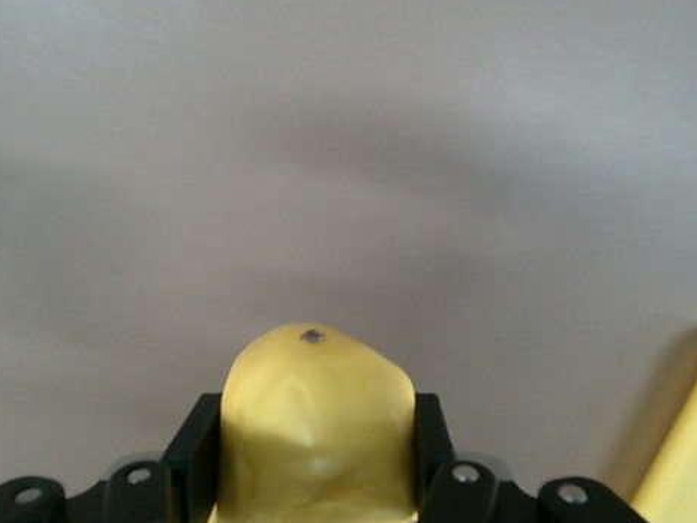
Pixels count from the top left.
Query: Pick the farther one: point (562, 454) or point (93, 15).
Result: point (562, 454)
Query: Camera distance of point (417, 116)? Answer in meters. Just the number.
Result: 0.298
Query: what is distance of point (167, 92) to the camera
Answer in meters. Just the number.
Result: 0.279
